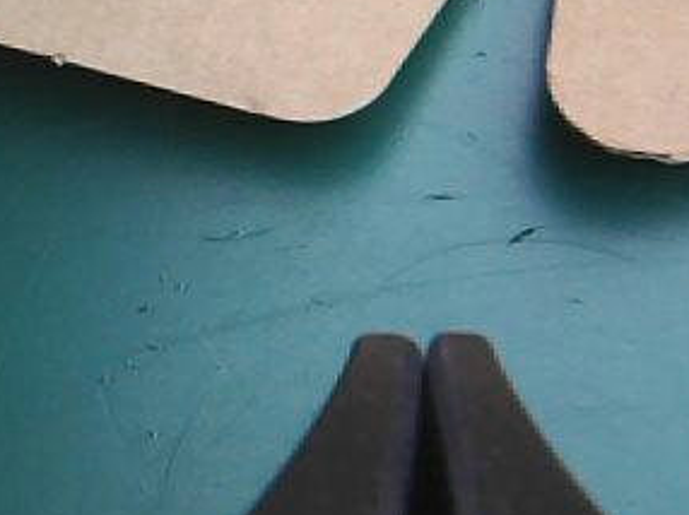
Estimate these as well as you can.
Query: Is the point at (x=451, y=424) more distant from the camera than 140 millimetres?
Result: No.
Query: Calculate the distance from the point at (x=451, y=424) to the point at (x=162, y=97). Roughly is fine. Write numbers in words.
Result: One hundred seventy-one millimetres.
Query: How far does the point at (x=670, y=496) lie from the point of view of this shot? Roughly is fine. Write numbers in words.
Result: Two hundred thirty-two millimetres.
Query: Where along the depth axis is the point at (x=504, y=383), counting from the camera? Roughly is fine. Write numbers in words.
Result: One hundred eight millimetres.
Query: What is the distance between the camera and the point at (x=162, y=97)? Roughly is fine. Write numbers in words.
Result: Two hundred fifty-seven millimetres.
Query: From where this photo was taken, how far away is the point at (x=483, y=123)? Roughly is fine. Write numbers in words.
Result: Two hundred fifty-three millimetres.
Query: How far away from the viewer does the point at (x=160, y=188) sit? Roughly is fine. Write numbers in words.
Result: Two hundred fifty-two millimetres.
